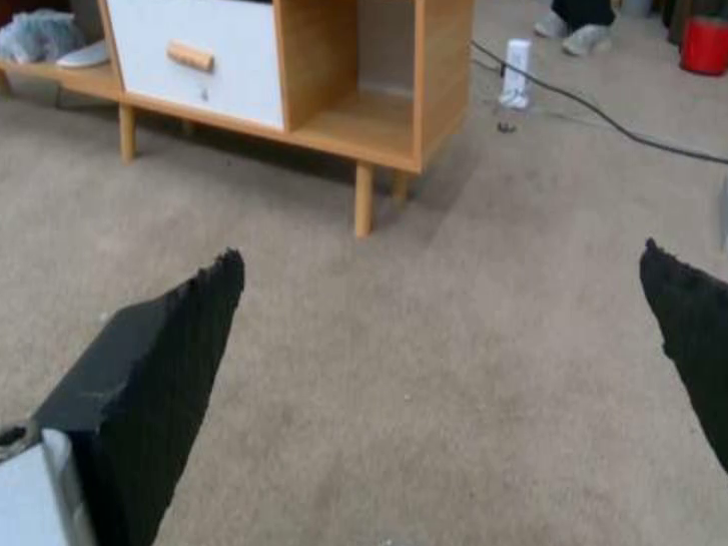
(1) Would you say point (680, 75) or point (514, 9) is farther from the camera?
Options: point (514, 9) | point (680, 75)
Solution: point (514, 9)
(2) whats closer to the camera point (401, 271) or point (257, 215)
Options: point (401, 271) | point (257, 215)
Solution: point (401, 271)
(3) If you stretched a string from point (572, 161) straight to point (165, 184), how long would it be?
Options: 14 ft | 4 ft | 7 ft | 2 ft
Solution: 4 ft
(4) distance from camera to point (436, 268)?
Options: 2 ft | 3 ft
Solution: 3 ft
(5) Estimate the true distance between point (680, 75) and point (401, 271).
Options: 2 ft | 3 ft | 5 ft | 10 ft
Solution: 5 ft
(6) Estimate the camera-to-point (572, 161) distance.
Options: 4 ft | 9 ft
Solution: 4 ft
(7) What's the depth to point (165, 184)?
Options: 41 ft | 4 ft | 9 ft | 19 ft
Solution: 4 ft
